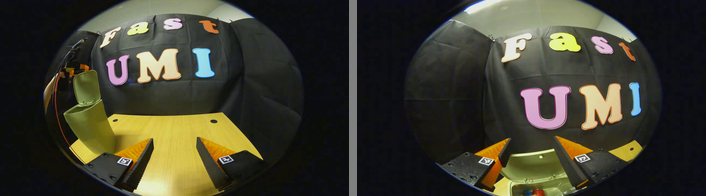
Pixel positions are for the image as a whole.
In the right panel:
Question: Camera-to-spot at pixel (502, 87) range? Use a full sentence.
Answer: The camera is separated from the spot at pixel (502, 87) by 59.4 cm.

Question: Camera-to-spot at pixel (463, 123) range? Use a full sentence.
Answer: The camera is separated from the spot at pixel (463, 123) by 41.2 cm.

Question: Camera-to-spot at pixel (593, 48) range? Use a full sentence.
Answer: The camera is separated from the spot at pixel (593, 48) by 39.9 cm.

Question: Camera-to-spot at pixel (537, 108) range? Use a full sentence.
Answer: The camera is separated from the spot at pixel (537, 108) by 51.3 cm.

